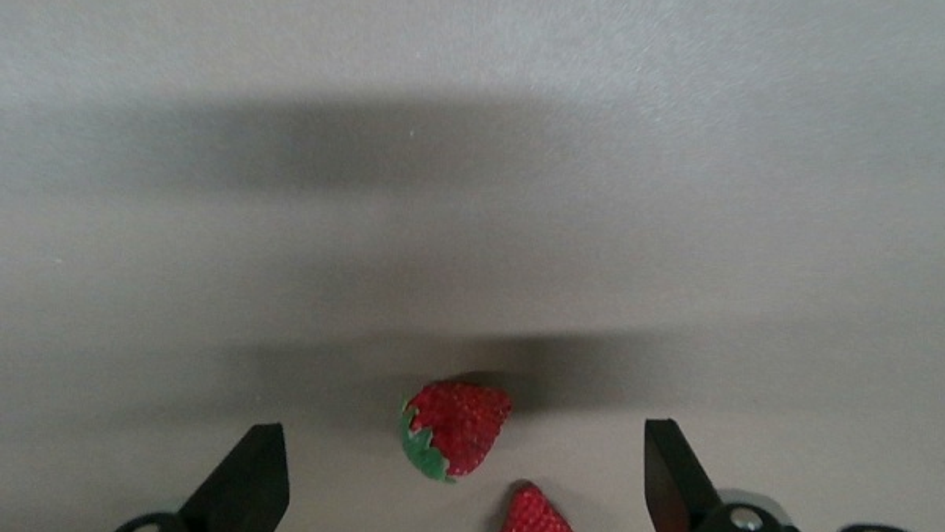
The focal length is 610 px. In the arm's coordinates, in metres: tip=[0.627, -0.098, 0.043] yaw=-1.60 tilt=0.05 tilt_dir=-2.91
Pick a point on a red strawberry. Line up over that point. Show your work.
Red strawberry: pixel (452, 422)
Spot straight below the gripper: (473, 358)
Offset right in the picture: about -0.007 m
Offset up in the picture: about -0.014 m
Picture right, in the arm's axes = (cos(yaw), sin(yaw)) = (cos(-1.60), sin(-1.60)) = (-0.029, -1.000)
Picture up, in the arm's axes = (-sin(yaw), cos(yaw)) = (1.000, -0.029)
Move = offset right * picture right + offset up * picture up = -0.007 * (-0.029, -1.000) + (-0.014) * (1.000, -0.029) = (-0.014, 0.007) m
New position = tip + move = (0.627, -0.098) + (-0.014, 0.007) = (0.613, -0.091) m
Distance to move = sqrt((-0.014)^2 + 0.007^2) = 0.016 m
Lined up to begin with (within 0.02 m)? 0.016 < 0.02, so yes
